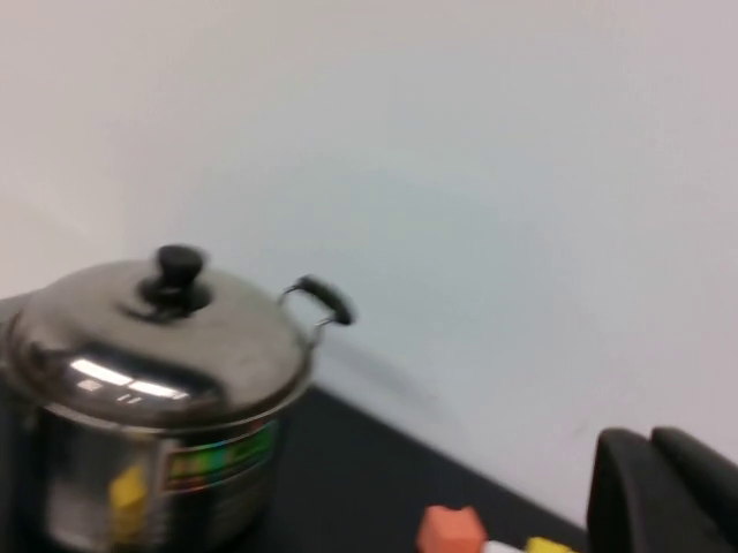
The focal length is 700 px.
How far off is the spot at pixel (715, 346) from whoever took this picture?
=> 567mm
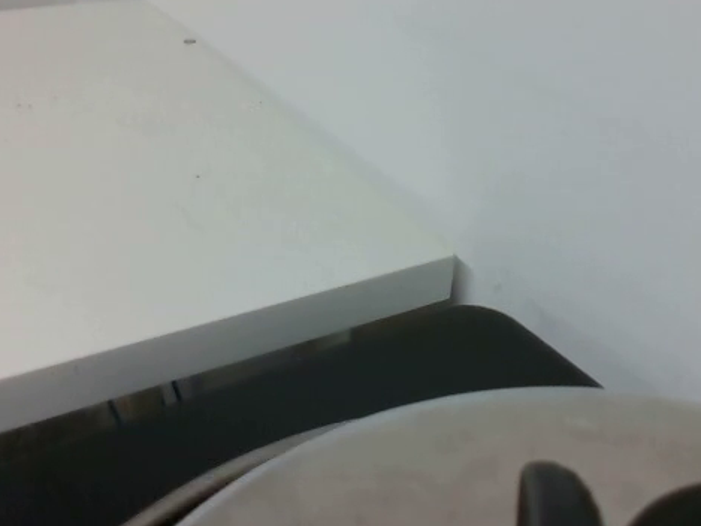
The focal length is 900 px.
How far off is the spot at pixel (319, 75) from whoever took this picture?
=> 698mm
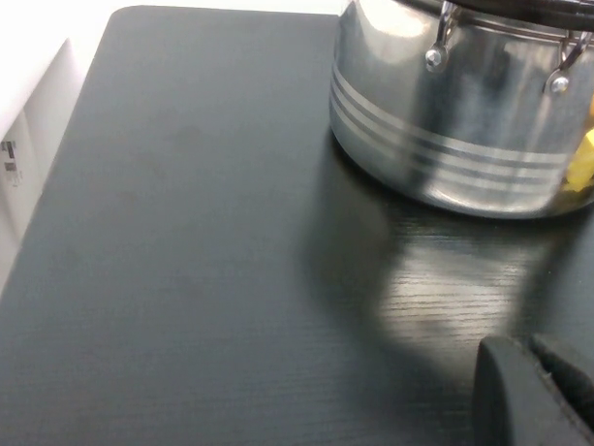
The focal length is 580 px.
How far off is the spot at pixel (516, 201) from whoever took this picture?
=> 351mm
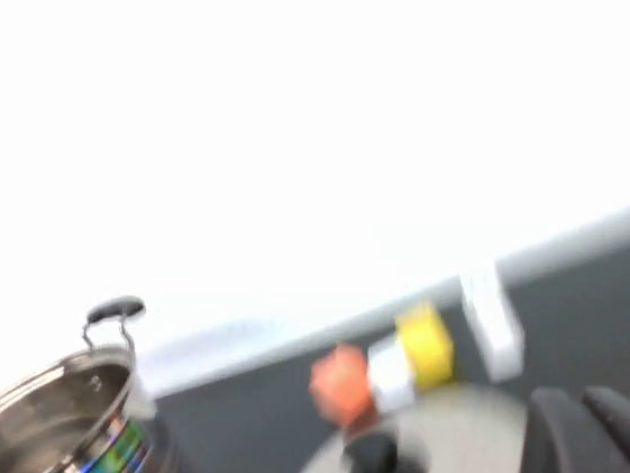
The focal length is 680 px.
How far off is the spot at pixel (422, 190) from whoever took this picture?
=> 672mm
